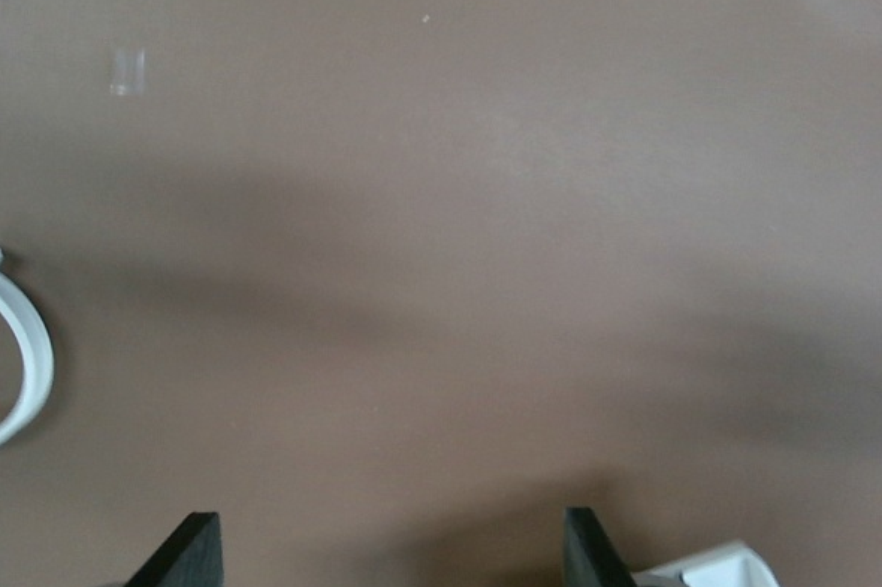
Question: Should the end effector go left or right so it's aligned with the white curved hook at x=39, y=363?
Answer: left

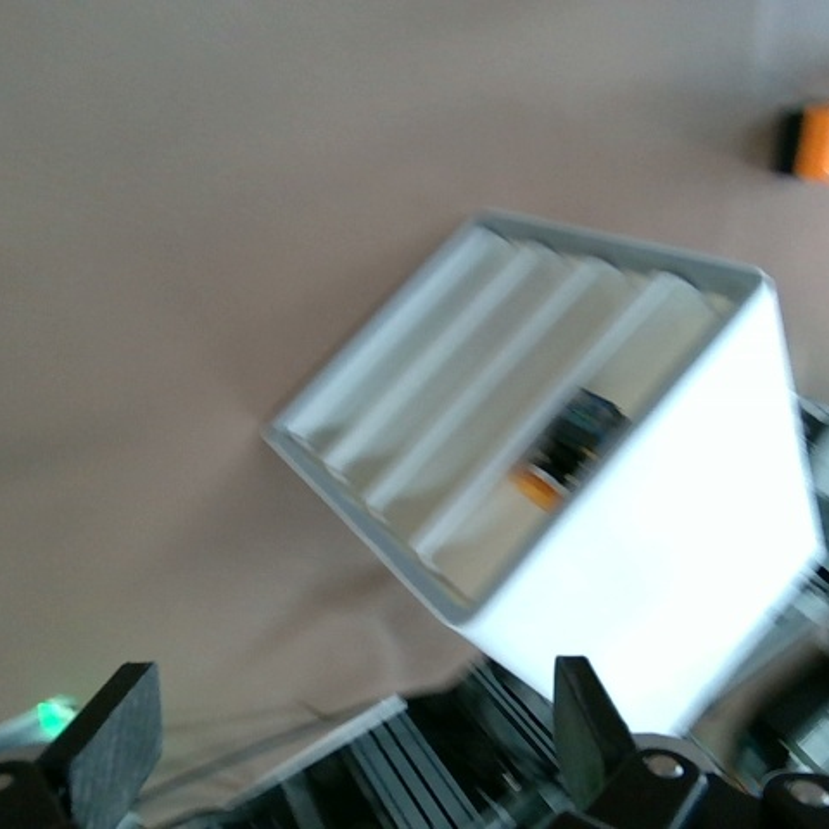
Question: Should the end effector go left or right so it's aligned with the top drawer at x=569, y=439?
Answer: right

